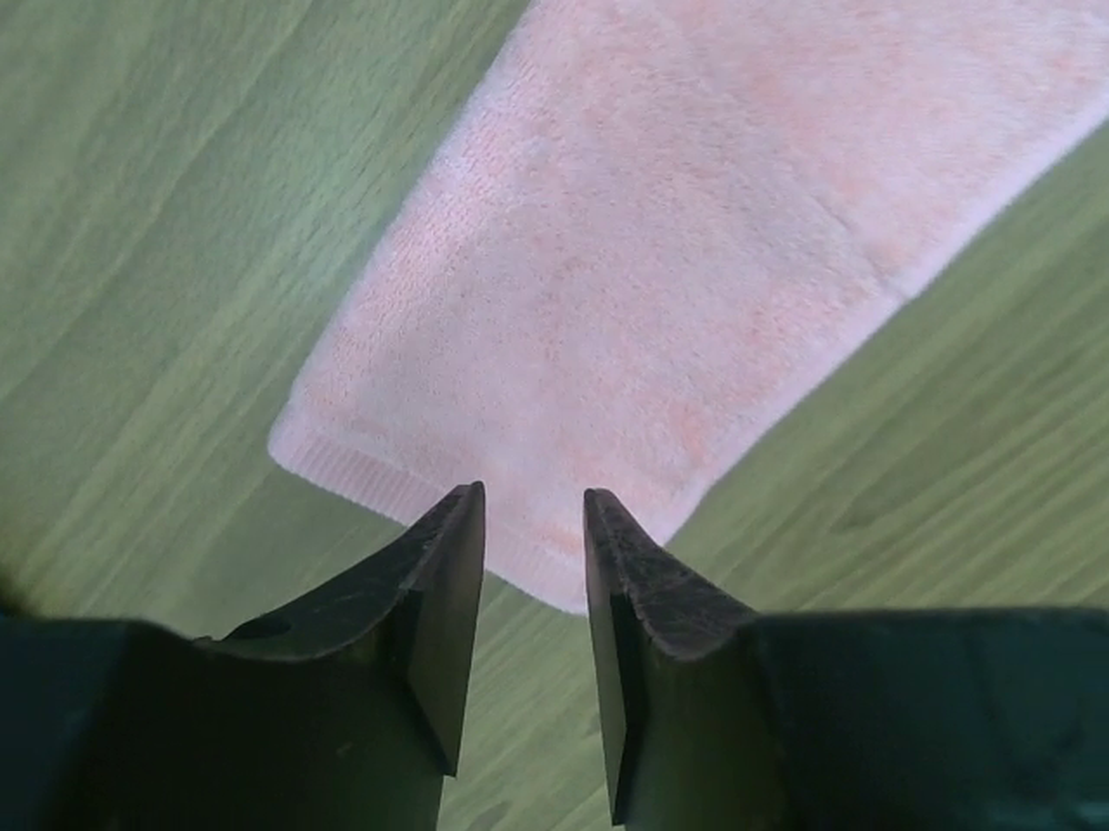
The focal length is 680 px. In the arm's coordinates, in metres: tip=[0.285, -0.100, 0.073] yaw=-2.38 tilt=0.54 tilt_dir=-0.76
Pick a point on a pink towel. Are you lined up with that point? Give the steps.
Pink towel: pixel (683, 198)
Where the gripper would land: (545, 409)
Error right in the picture ≈ 0.038 m
Error up in the picture ≈ 0.060 m
Picture right, in the arm's axes = (cos(yaw), sin(yaw)) = (cos(-2.38), sin(-2.38)) = (-0.724, -0.690)
Picture up, in the arm's axes = (-sin(yaw), cos(yaw)) = (0.690, -0.724)
Move = error right × picture right + error up × picture up = 0.038 × (-0.724, -0.690) + 0.060 × (0.690, -0.724) = (0.014, -0.070) m
Goal = tip + move = (0.285, -0.100) + (0.014, -0.070) = (0.299, -0.170) m
Length of the move = √(0.014² + (-0.070)²) = 0.071 m
Lined up (within 0.02 m)? 0.071 ≥ 0.02, so no
